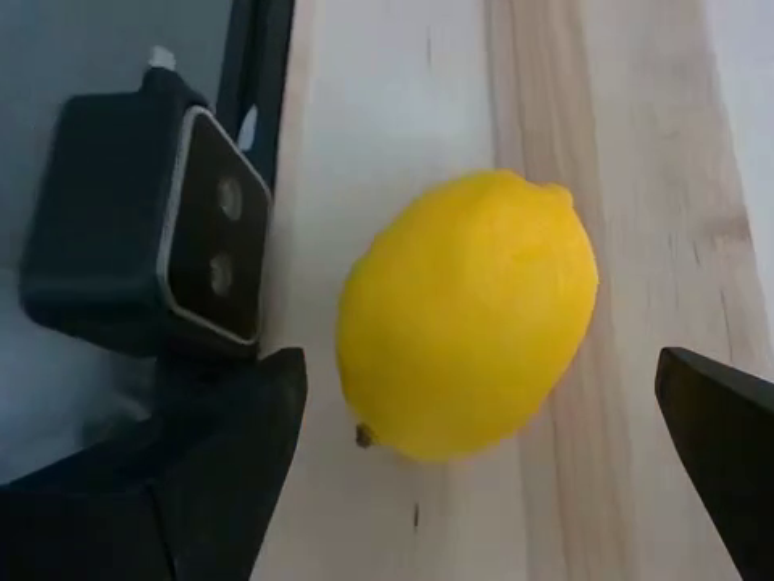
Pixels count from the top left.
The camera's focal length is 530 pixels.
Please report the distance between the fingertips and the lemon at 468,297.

23 mm.

